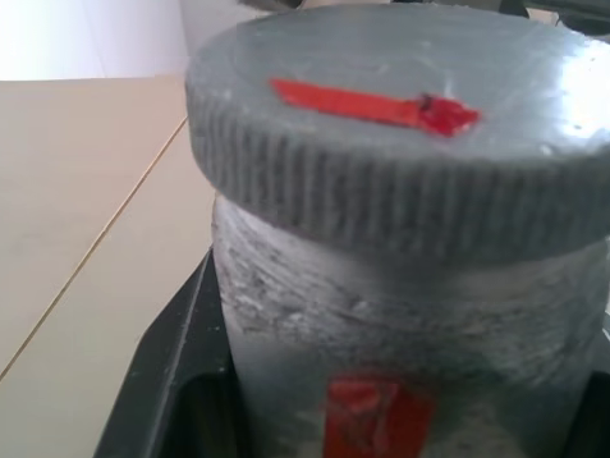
The spot at (70, 278) is more remote from the camera than the spot at (12, 363) by six centimetres.
The spot at (21, 300) is farther from the camera than the spot at (307, 375) by thirty centimetres.
The distance from the camera to the spot at (225, 342) is six centimetres.
The spot at (579, 401) and the spot at (85, 239) differ in depth, and the closer of them is the spot at (579, 401).
The segment joining the spot at (579, 401) and the spot at (12, 363) has a length of thirty-three centimetres.
